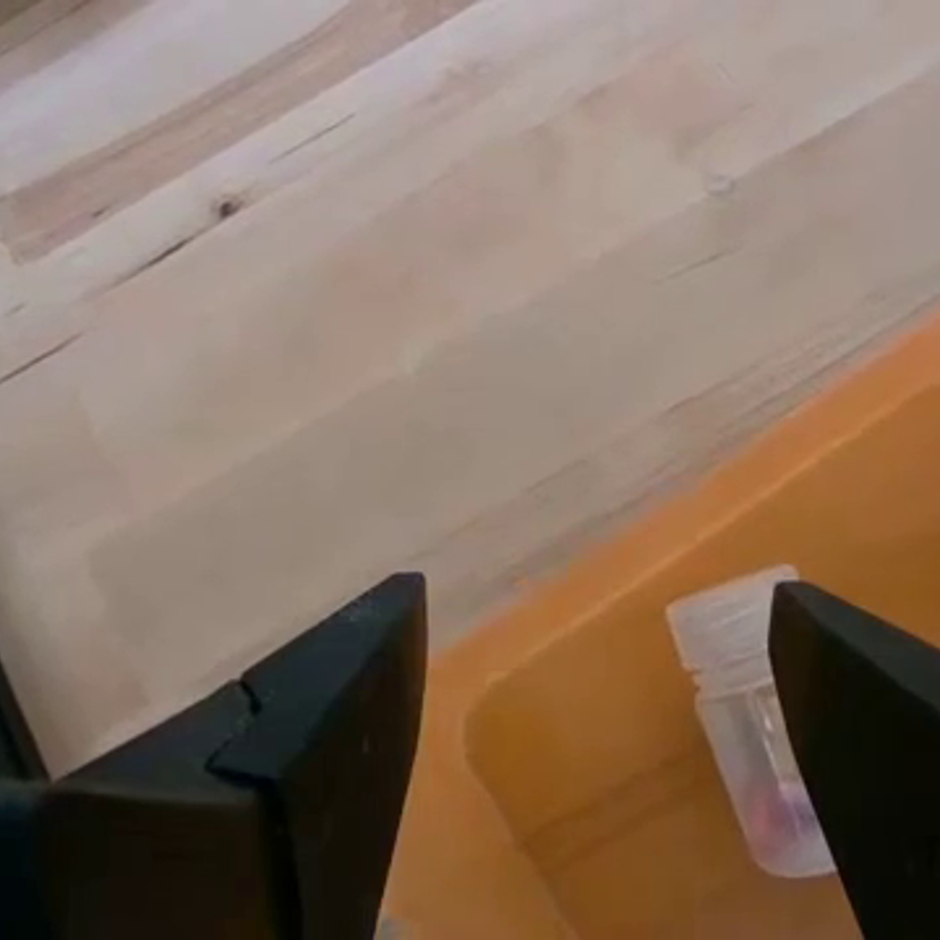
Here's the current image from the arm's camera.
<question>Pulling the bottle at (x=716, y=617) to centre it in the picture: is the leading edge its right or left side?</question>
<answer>Left.</answer>
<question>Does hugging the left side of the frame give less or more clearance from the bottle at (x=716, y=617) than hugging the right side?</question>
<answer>More.</answer>
